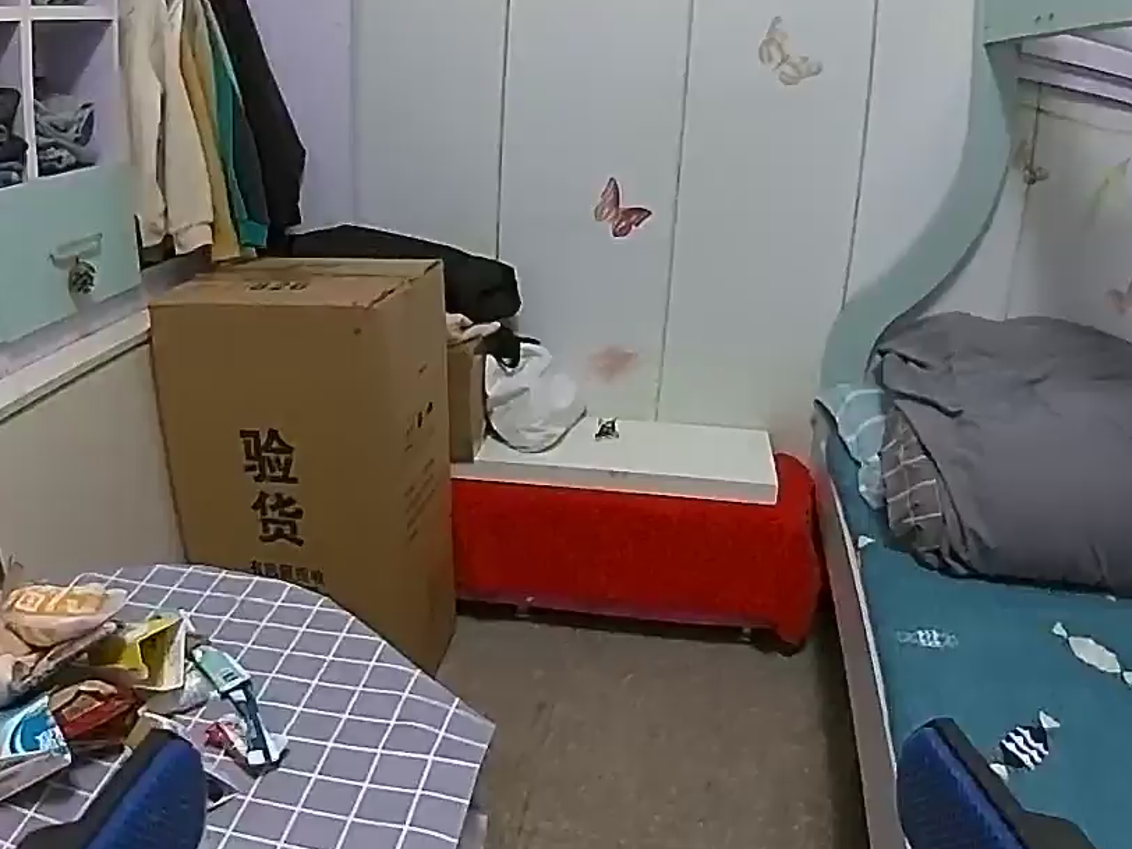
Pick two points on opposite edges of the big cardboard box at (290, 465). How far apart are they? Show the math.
Physical size ~ 52.5 cm
Edge pixels: (169, 469), (448, 460)
Apparent size = sqrt((448 - 169)**2 + (469 - 460)**2) = 279 px
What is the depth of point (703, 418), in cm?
202.9
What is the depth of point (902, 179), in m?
1.696
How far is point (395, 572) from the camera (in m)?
1.493
